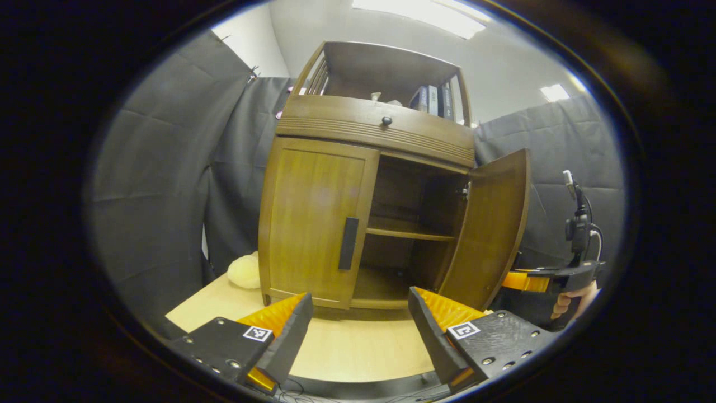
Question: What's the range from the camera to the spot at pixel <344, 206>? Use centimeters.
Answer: Depth: 43.3 centimeters.

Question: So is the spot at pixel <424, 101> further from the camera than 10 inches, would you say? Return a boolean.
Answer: true

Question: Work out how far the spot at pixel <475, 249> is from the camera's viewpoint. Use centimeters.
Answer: Somewhere near 37.4 centimeters.

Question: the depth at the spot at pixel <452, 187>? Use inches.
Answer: Estimated at 21.6 inches.

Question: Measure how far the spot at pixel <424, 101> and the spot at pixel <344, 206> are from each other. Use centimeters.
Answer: Just about 57.3 centimeters.

